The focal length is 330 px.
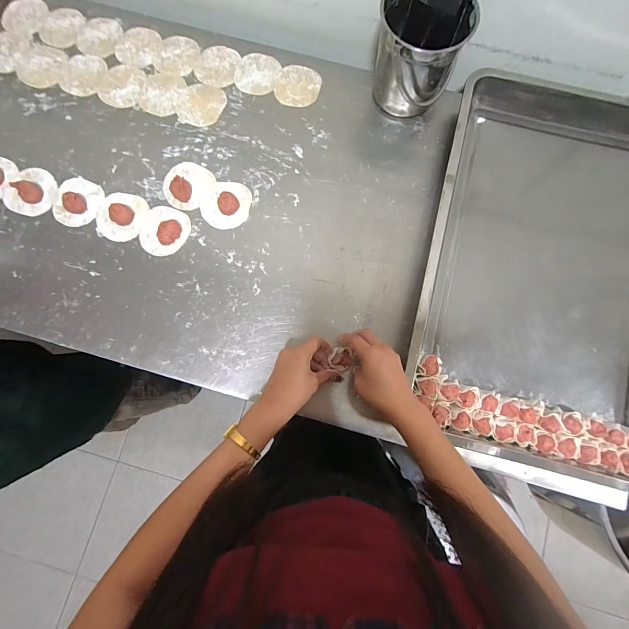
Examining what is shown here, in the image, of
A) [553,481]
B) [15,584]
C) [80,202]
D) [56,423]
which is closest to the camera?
[553,481]

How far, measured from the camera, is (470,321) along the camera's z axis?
0.516m

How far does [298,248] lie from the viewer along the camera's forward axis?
1.739ft

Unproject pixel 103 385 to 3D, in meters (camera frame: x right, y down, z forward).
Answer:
(-0.454, 0.153, 0.704)

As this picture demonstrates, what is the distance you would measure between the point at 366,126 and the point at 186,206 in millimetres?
337

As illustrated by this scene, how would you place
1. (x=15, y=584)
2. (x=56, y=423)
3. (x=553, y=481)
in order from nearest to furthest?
(x=553, y=481) → (x=56, y=423) → (x=15, y=584)

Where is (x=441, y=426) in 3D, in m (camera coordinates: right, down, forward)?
(0.178, 0.157, 0.460)

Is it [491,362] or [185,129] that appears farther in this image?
[185,129]

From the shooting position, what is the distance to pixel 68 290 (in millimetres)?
516

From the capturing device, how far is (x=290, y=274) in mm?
524

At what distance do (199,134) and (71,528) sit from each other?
1460 millimetres

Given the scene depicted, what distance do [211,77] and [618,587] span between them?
6.351ft

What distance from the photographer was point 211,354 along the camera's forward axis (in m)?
0.504

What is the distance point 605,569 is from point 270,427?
4.969 ft

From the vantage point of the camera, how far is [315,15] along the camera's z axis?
54.3 cm

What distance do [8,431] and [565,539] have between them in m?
1.641

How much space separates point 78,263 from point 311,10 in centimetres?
56.0

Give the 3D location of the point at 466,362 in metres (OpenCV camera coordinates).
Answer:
(0.234, 0.074, 0.505)

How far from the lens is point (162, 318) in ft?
1.674

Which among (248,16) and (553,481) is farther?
(248,16)

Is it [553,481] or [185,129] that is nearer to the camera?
[553,481]

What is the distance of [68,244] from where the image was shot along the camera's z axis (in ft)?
1.739

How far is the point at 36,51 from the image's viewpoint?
57.4 cm
